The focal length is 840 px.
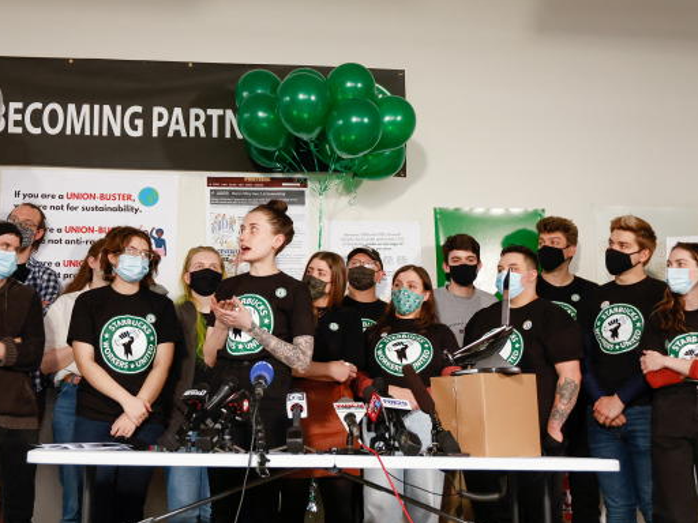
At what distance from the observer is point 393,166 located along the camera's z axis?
422 cm

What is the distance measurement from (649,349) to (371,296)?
1.16m

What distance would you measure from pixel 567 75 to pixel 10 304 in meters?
3.25

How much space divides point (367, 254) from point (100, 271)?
124 cm

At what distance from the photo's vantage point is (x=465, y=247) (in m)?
3.86

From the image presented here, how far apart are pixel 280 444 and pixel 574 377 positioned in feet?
4.08

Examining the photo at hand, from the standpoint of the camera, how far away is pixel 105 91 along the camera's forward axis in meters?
4.29

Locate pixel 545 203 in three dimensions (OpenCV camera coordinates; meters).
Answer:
(1.03, -0.30, 4.56)

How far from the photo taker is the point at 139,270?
3.01m

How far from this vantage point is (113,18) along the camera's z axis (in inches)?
174

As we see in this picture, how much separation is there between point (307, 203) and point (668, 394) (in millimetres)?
1938

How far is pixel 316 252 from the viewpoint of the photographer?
4001mm

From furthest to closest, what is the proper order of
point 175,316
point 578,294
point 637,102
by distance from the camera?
point 637,102 > point 578,294 > point 175,316

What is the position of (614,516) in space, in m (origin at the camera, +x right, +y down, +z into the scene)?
(1.11, 1.08, 3.57)

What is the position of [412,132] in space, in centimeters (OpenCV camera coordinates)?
(30, -62, 415)

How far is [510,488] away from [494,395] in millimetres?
721

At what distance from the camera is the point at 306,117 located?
3.77 metres

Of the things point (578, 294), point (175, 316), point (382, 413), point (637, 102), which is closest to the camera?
point (382, 413)

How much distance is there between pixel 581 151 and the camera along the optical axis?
4.66 metres

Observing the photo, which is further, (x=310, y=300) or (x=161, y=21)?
(x=161, y=21)

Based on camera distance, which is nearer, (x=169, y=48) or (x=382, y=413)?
(x=382, y=413)

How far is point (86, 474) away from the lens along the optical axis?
7.57 feet

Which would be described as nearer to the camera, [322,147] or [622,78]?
[322,147]
